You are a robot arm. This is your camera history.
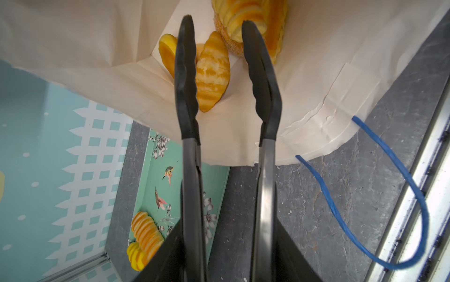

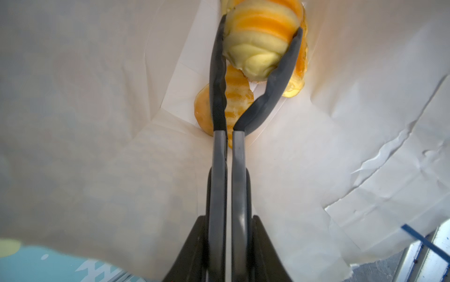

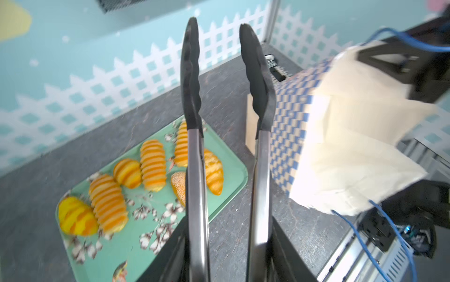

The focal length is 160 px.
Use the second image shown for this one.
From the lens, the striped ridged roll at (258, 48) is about 104 millimeters away.
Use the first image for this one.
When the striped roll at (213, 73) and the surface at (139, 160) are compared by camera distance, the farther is the surface at (139, 160).
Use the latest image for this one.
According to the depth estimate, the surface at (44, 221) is 402 millimeters from the camera.
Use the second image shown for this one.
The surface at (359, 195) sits 133 millimeters from the camera.
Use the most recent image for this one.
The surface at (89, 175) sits 460 millimeters from the camera.
